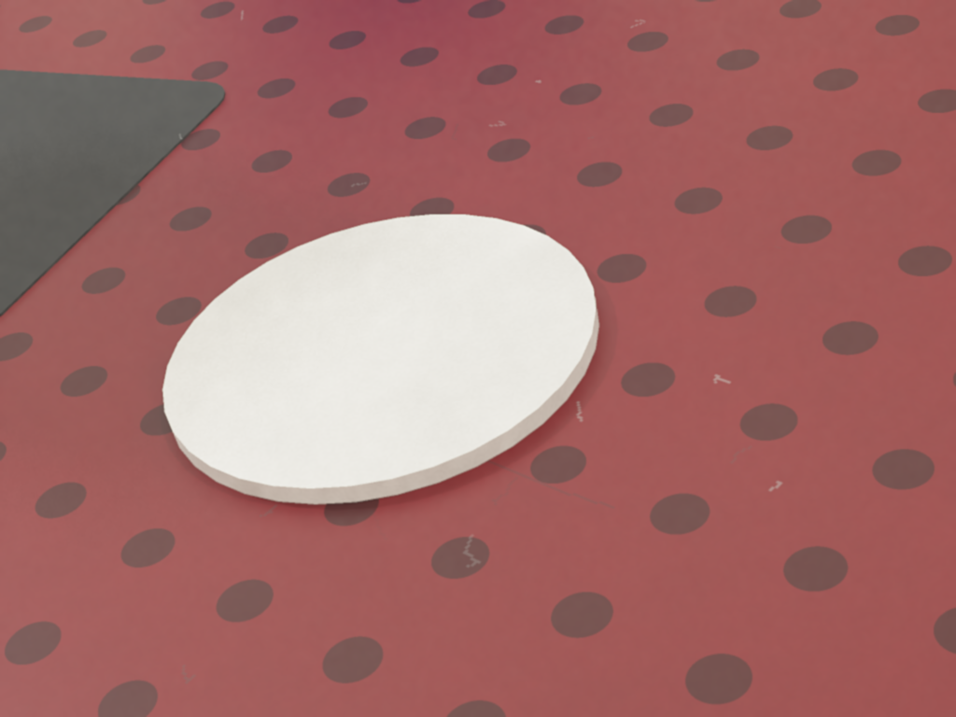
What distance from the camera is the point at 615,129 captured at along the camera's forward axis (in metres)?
0.421

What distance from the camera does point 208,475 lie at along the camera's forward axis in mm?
347

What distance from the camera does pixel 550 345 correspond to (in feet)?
1.150

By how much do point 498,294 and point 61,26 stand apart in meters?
0.232

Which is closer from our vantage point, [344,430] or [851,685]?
[851,685]

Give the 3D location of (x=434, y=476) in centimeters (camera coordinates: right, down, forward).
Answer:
(-0.8, 2.2, 33.0)

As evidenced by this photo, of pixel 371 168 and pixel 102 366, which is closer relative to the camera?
pixel 102 366

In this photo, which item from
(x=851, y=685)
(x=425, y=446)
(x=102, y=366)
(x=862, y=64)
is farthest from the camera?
(x=862, y=64)

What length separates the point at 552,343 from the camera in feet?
1.152

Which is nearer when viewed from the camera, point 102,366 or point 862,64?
point 102,366

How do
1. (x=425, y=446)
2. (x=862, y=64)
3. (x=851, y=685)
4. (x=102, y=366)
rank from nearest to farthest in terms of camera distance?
1. (x=851, y=685)
2. (x=425, y=446)
3. (x=102, y=366)
4. (x=862, y=64)

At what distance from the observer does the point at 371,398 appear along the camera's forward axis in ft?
1.146

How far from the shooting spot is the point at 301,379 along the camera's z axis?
0.359 meters

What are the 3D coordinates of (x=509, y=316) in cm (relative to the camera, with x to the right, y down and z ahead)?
(0.6, -0.8, 36.1)

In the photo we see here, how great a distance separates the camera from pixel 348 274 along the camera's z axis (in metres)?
0.387

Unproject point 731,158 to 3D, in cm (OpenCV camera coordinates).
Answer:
(5.7, -4.5, 40.0)

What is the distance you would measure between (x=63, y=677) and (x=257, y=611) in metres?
0.036

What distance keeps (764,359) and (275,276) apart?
11.4cm

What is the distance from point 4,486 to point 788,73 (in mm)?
206

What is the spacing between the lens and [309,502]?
333 mm

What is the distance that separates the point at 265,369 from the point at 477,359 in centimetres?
4.6

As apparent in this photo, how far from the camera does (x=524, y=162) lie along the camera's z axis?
417 mm
